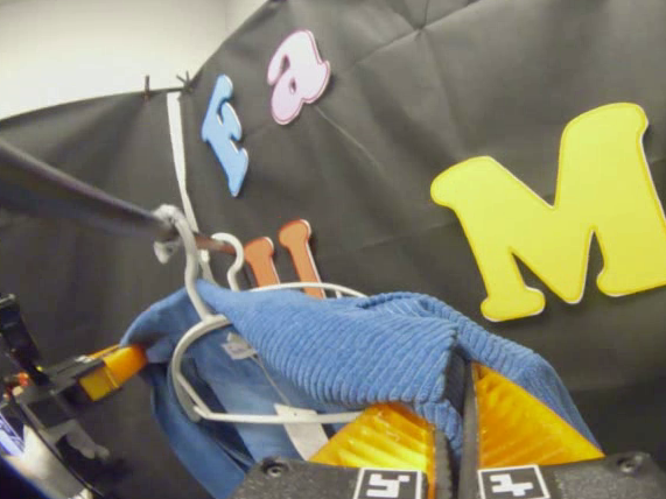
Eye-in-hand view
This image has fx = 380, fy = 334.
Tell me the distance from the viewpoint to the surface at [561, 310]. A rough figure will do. 48 cm
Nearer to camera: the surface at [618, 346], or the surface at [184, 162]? the surface at [618, 346]
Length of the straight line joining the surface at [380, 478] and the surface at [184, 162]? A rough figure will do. 133 cm
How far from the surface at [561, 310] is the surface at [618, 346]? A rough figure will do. 12 cm
